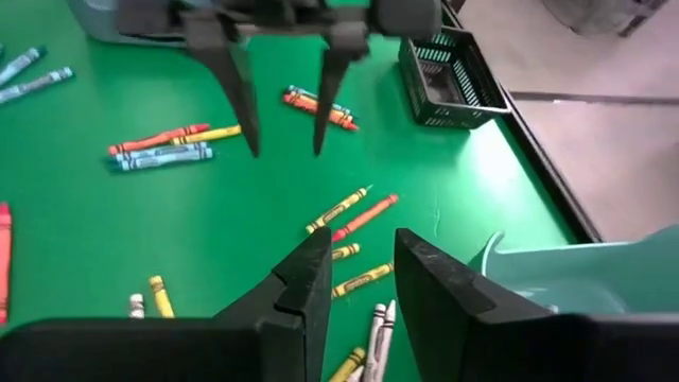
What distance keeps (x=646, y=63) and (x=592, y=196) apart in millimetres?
1910

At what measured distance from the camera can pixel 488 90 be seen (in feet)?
1.471

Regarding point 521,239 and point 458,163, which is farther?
point 458,163

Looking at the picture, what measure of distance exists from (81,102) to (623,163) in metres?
2.458

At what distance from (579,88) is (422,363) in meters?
2.782

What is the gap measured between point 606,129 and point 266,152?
244.2 cm

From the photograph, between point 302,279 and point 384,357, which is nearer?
point 302,279

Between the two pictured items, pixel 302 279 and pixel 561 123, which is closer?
pixel 302 279

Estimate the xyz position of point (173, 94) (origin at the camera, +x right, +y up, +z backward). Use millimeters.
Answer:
(-174, 99, -364)

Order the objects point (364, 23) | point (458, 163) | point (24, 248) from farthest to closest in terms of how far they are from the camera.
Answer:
1. point (458, 163)
2. point (24, 248)
3. point (364, 23)

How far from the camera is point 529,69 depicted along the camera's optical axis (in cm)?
222.7

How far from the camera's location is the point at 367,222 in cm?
34.4

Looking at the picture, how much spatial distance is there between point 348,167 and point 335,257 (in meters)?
0.106

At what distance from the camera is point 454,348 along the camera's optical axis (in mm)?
67

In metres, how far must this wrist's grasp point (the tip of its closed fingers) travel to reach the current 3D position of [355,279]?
0.206

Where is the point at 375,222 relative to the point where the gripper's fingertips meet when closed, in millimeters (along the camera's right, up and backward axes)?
(26, -15, -237)

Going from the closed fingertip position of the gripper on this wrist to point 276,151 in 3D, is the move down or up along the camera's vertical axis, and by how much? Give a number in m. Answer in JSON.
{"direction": "up", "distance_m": 0.057}

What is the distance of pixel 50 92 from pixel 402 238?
38.8 centimetres

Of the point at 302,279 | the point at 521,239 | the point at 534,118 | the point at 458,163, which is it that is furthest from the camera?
the point at 534,118

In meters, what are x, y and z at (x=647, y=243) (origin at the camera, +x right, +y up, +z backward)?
(0.284, -0.050, -0.313)

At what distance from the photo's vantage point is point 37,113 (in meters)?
0.314

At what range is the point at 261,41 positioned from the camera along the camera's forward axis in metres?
0.444

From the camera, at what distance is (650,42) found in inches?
117.77

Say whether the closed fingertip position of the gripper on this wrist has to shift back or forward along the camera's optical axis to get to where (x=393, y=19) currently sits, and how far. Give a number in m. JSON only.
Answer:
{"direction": "forward", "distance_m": 0.078}

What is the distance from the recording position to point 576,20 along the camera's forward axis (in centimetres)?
280.4

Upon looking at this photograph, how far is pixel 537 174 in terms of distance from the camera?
447 millimetres

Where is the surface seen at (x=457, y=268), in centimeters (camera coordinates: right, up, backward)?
(2.7, -1.8, -7.8)
